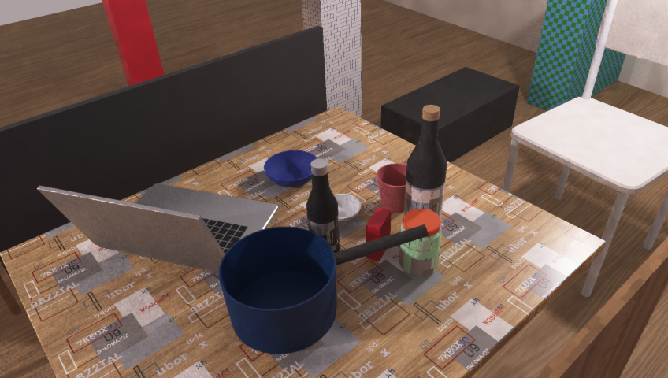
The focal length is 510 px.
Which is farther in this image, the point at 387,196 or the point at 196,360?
the point at 387,196

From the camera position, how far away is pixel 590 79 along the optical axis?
5.910ft

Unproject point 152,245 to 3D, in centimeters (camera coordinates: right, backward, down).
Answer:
(-35.5, -99.0, 11.0)

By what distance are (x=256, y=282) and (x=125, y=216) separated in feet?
0.89

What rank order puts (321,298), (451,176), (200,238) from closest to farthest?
(321,298) → (200,238) → (451,176)

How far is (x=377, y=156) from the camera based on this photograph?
133.4cm

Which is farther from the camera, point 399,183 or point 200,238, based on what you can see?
point 399,183

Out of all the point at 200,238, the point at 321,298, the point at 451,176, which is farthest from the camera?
the point at 451,176

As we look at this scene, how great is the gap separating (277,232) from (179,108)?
536 millimetres

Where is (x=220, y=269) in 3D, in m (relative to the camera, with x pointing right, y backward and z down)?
(-0.193, -0.863, 0.138)

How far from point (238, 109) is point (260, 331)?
0.76 m

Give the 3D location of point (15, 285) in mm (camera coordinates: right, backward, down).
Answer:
(-635, -1009, 192)

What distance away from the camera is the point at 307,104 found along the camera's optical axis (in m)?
1.58

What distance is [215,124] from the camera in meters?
1.39

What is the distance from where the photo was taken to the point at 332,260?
2.917 ft

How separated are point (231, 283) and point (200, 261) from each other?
107mm

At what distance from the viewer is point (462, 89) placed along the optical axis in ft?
8.08

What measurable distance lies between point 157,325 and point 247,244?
21.6 centimetres

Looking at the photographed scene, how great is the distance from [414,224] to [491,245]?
0.714ft

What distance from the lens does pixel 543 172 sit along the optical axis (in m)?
2.28

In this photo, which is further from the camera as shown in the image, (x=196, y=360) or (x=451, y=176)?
(x=451, y=176)

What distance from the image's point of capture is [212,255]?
0.94 m

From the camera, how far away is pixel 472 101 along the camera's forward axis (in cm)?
235.9
